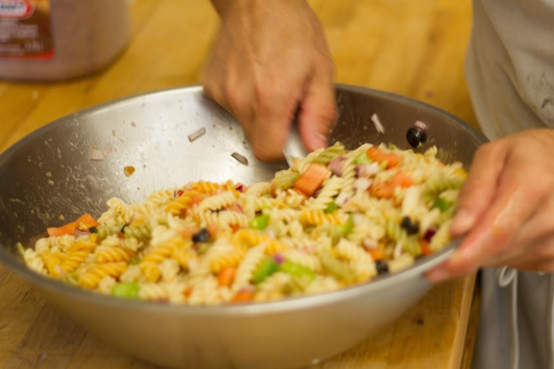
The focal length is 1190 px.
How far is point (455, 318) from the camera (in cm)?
86.7
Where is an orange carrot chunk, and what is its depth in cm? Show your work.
Position in the image: (73, 225)
Edges: (47, 233), (95, 220)
Span in pixels = sqrt((95 - 47)**2 + (233 - 220)**2) = 50 px
Real span ~ 3.8 cm
Depth = focal length * real span / span in pixels = 1190 * 3.8 / 50 = 90.4 cm
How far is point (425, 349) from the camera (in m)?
0.84
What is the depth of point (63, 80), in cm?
124.3
